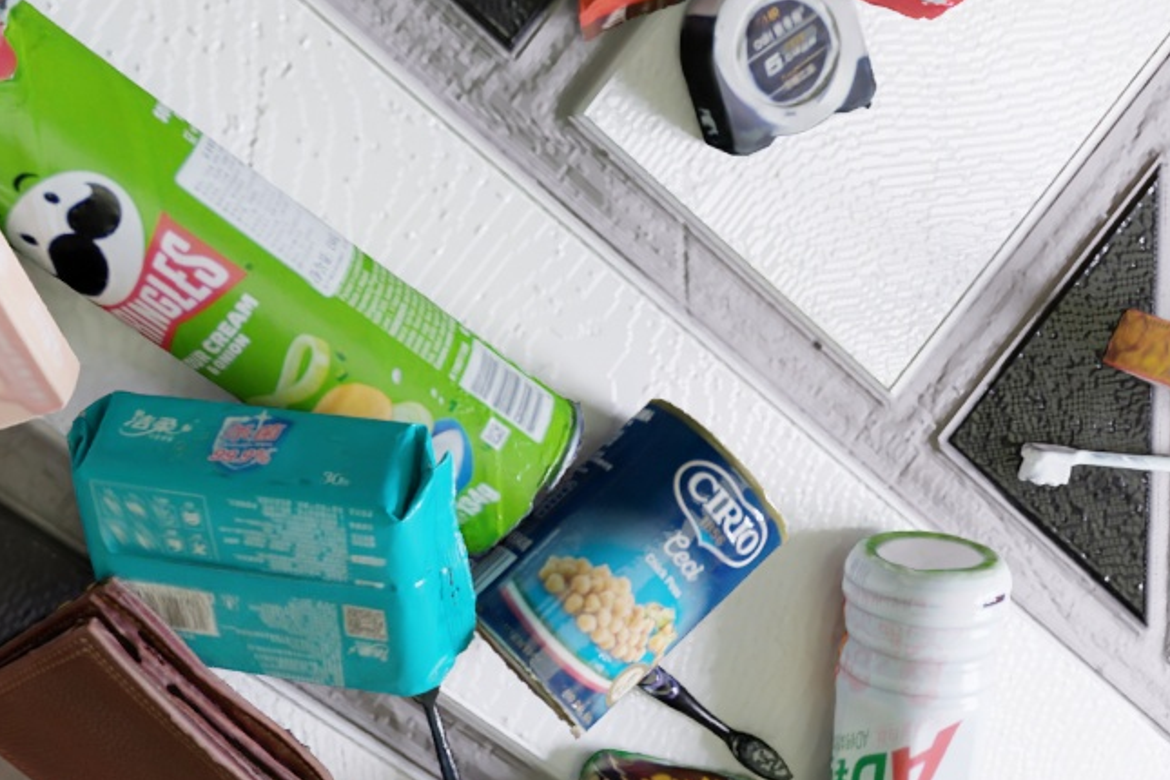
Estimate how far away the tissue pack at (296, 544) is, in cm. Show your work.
Edge pixels: (80, 518), (469, 565)
Real size ~ 13.4 cm
Size in pixels = sqrt((469 - 80)**2 + (565 - 518)**2) = 392 px
Focal length ~ 1660 px
Distance = focal length * real size / size in pixels = 1660 * 13.4 / 392 = 56.7 cm
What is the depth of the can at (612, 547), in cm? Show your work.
Edge pixels: (511, 667), (732, 454)
Real size ~ 11.6 cm
Size in pixels = sqrt((732 - 511)**2 + (667 - 454)**2) = 307 px
Distance = focal length * real size / size in pixels = 1660 * 11.6 / 307 = 62.7 cm
